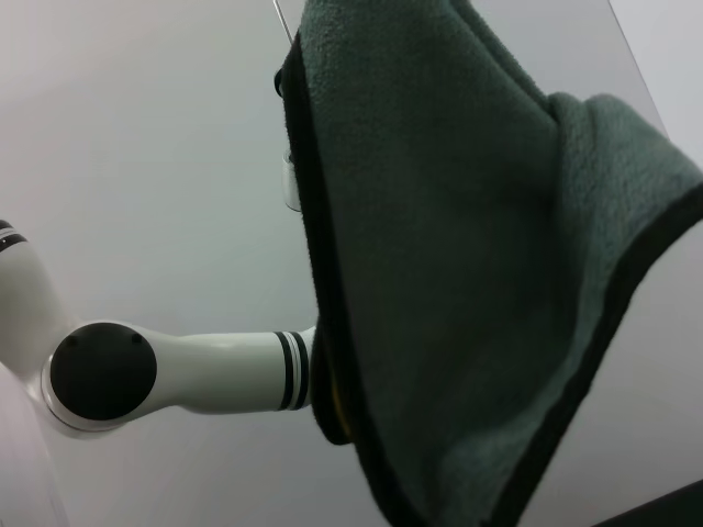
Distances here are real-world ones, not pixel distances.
Euclidean distance the spot at (88, 195) to the spot at (682, 70): 66.5 cm
distance camera to the spot at (237, 110): 74.5 cm
the spot at (125, 463) observed depth: 67.8 cm
viewer distance to the spot at (682, 70): 74.8 cm
